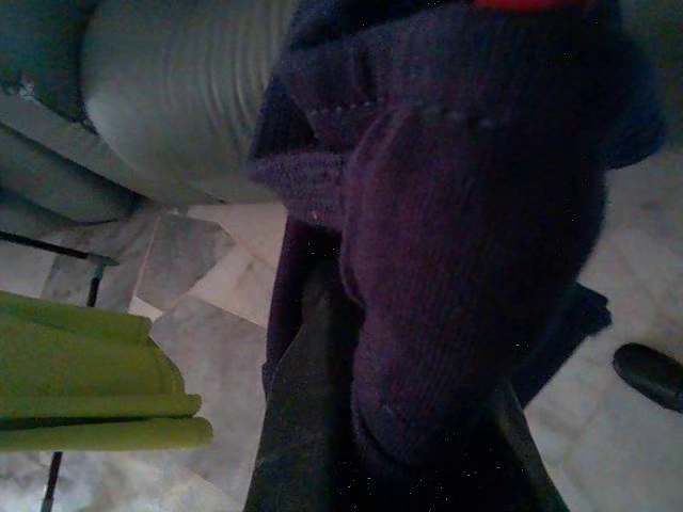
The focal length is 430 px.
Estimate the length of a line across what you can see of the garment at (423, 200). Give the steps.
True span ≈ 5.8 cm
Edge pixels: (263, 104), (571, 289)
Apparent span = √((571 − 263)² + (289 − 104)²) = 359 px
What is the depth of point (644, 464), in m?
0.592
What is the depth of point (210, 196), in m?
0.948
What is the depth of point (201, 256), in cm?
94.4
